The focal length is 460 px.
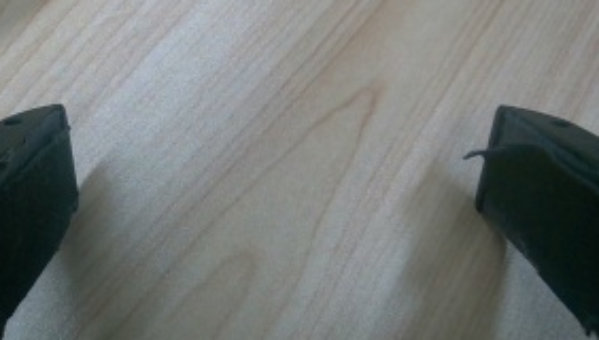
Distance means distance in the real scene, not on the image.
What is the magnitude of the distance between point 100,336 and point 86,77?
0.058m

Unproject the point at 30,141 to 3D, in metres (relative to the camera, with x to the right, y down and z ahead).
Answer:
(-0.043, -0.004, 0.069)

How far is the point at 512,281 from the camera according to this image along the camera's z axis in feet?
0.326

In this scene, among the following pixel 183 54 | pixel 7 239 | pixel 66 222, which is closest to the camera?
pixel 7 239

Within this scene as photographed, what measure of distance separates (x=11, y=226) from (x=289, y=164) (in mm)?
57

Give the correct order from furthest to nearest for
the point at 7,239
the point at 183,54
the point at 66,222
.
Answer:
1. the point at 183,54
2. the point at 66,222
3. the point at 7,239

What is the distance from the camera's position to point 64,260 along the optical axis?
90 millimetres

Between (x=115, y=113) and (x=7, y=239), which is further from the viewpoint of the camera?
(x=115, y=113)

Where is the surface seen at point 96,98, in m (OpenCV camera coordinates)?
(-0.048, -0.017, 0.102)

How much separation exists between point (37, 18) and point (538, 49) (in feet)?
0.415

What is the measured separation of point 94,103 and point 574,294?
0.098 meters

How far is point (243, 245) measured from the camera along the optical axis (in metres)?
0.095

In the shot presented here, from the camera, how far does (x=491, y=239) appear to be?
0.102 meters

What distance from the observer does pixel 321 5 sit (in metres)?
0.118

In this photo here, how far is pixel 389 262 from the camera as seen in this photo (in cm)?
9.8

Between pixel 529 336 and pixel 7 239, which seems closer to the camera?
pixel 7 239

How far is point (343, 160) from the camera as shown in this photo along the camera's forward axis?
0.342 feet

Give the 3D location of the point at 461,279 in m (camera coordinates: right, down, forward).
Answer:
(0.032, 0.022, 0.098)

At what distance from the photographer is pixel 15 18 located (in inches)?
4.21

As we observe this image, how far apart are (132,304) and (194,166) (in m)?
0.031

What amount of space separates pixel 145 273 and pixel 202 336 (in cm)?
1.7

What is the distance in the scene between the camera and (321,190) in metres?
0.101

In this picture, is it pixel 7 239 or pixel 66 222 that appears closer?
pixel 7 239
